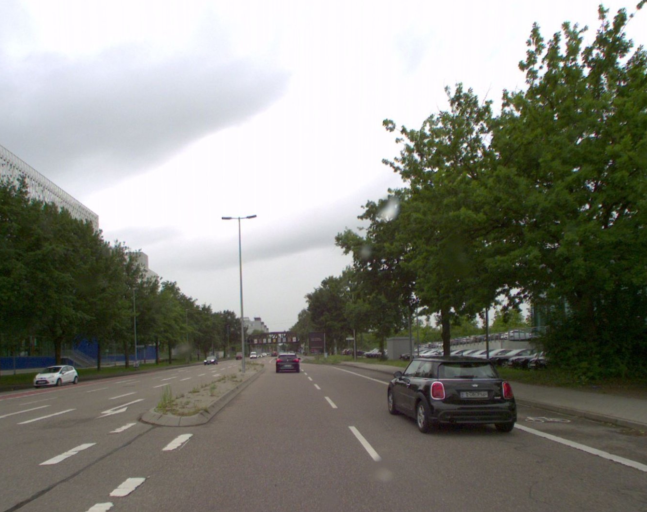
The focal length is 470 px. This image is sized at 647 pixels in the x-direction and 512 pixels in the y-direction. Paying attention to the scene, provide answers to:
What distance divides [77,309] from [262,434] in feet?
131

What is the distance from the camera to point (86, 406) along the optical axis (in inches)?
560

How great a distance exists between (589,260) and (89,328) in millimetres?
46735

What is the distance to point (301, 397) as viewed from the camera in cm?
1477

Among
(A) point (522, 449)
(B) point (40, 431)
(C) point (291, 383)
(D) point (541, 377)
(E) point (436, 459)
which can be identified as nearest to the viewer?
(E) point (436, 459)

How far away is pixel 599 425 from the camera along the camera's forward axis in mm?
9212

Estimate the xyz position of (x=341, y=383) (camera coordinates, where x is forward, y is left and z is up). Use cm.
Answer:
(2148, -79, -593)

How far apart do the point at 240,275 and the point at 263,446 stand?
24.0 meters

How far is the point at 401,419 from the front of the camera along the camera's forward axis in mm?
10055

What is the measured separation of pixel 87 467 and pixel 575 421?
370 inches

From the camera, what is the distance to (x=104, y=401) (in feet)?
52.2

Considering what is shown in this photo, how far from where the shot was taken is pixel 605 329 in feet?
61.4

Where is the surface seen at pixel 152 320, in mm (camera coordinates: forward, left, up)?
(62794, 23904, -8758)

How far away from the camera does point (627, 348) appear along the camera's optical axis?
54.7 ft

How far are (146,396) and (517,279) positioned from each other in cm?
1543

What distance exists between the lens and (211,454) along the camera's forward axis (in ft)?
21.4

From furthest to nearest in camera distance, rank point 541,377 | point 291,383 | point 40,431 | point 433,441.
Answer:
1. point 291,383
2. point 541,377
3. point 40,431
4. point 433,441

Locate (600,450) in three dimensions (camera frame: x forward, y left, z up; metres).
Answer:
(6.95, -4.17, -2.90)

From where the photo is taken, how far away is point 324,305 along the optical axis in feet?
223

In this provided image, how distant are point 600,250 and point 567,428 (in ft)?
24.5

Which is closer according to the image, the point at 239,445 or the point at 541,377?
the point at 239,445

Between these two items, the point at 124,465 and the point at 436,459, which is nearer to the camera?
the point at 124,465

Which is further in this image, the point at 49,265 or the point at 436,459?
the point at 49,265
